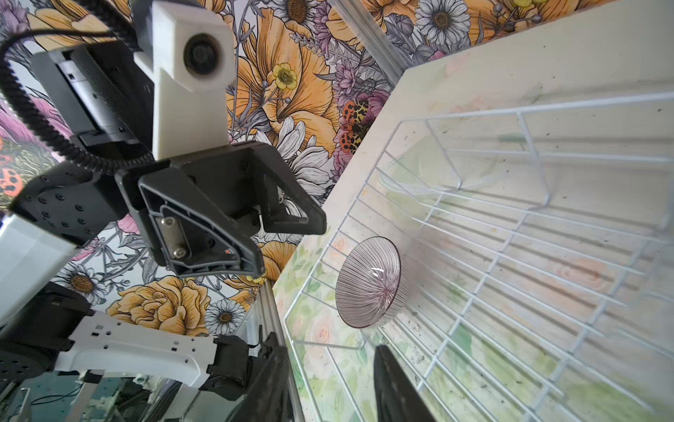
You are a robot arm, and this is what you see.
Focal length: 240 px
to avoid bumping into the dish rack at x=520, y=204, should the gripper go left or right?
left
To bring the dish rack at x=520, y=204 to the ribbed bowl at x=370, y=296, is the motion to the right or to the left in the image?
left
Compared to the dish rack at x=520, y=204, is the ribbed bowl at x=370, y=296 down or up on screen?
down
